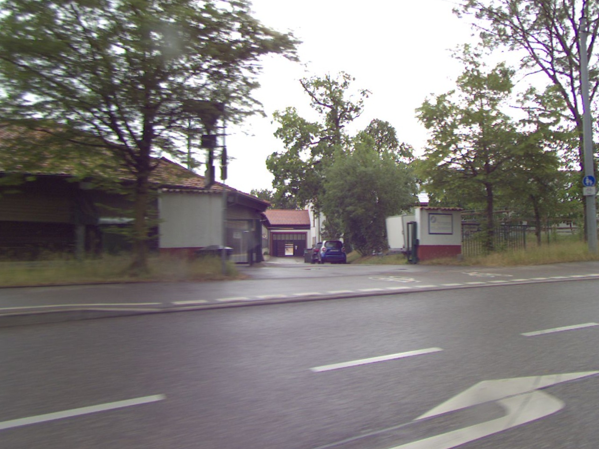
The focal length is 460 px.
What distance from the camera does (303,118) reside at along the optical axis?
136 feet

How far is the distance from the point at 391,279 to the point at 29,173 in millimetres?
8657

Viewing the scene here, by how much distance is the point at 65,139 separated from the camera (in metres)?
9.86

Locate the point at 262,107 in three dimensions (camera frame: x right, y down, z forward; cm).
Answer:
(-104, -314, 1282)

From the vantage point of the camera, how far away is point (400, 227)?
71.1 ft

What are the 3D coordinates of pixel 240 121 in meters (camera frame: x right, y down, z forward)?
(-1.68, -2.84, 13.20)

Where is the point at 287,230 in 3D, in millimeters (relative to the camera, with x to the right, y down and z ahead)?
(-1877, 892, 75243)

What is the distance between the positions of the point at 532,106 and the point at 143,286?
13.7m

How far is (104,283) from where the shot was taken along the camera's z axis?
868 cm

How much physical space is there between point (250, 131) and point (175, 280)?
18.3 feet

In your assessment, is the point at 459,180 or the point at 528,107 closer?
the point at 528,107

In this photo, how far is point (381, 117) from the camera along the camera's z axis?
173ft

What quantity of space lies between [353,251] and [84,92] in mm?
25061

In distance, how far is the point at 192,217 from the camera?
13451mm

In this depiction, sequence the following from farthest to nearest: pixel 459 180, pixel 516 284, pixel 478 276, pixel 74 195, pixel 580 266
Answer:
pixel 459 180 > pixel 74 195 > pixel 580 266 > pixel 478 276 > pixel 516 284

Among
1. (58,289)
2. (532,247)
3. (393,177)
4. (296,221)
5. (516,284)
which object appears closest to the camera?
(58,289)

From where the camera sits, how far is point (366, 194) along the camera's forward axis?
26844 mm

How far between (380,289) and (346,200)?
19238 millimetres

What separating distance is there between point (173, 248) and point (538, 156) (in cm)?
1328

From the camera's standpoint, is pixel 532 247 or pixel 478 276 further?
pixel 532 247

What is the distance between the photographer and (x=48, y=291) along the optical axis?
7184mm

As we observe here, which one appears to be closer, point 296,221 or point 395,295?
point 395,295

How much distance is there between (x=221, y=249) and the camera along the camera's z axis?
1254cm
